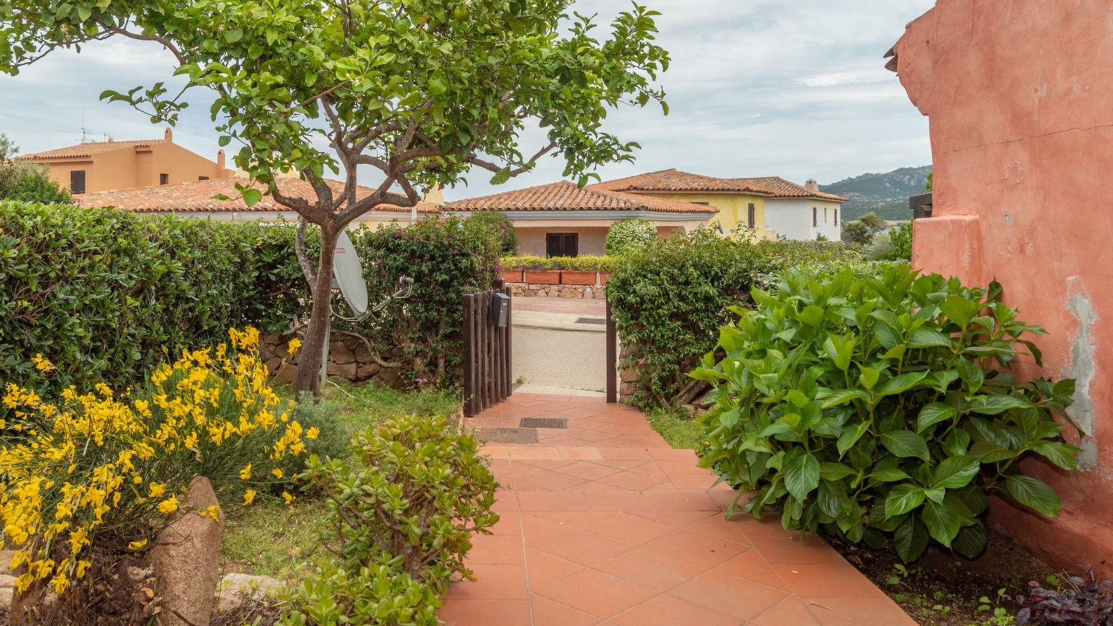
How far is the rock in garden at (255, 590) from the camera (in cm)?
339.3
